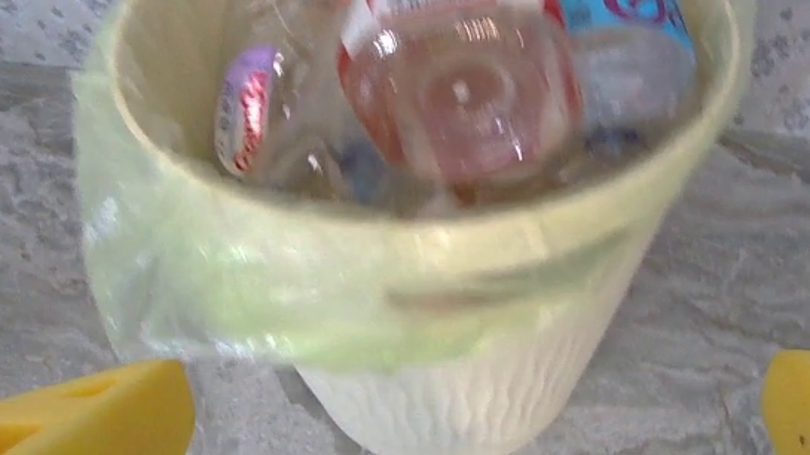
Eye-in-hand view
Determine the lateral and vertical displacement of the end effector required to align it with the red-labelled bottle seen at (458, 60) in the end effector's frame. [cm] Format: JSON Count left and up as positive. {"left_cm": 0, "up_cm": 3}
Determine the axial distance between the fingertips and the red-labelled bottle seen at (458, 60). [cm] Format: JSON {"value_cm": 9}
